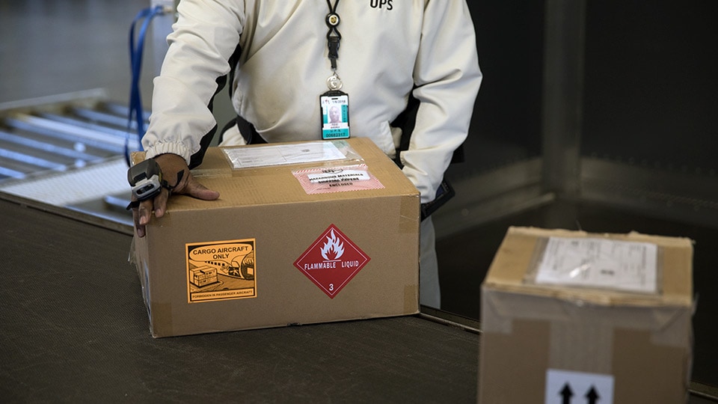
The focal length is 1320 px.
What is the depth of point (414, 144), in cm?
297.2
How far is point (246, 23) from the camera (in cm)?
287.6
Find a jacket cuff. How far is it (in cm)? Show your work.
Pixel: (168, 150)
Endpoints: (146, 150), (189, 151)
Apparent span = √((189 - 146)² + (151 - 150)²) = 43 px
True span ≈ 8.3 cm
Distance from the camera = focal length · true span / apparent span = 1320 · 8.3 / 43 = 254.8 cm
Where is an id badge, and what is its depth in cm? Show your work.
Pixel: (335, 115)
Endpoints: (334, 90), (335, 138)
Apparent span = √((335 - 334)² + (138 - 90)²) = 48 px
True span ≈ 10.6 cm
Distance from the camera = focal length · true span / apparent span = 1320 · 10.6 / 48 = 291.5 cm
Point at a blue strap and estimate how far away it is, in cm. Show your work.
Pixel: (137, 73)
Endpoints: (128, 164), (144, 9)
Apparent span = √((144 - 128)² + (164 - 9)²) = 156 px
True span ≈ 51.3 cm
Distance from the camera = focal length · true span / apparent span = 1320 · 51.3 / 156 = 434.1 cm
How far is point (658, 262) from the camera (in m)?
2.034
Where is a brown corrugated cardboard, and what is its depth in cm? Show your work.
Pixel: (284, 244)
Endpoints: (138, 271), (416, 219)
Apparent span = √((416 - 138)² + (271 - 219)²) = 283 px
True span ≈ 51.9 cm
Distance from the camera = focal length · true span / apparent span = 1320 · 51.9 / 283 = 242.1 cm
